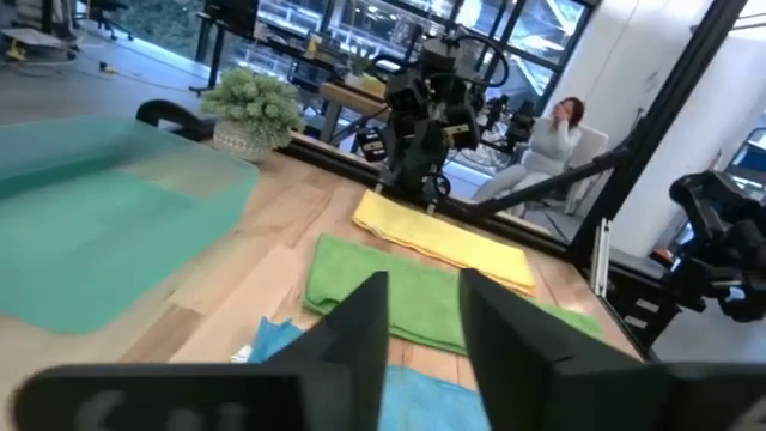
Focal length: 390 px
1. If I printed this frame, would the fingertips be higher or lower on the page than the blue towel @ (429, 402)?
Higher.
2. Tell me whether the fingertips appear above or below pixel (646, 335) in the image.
Above.
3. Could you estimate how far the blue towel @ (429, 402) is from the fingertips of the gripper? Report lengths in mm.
211 millimeters.
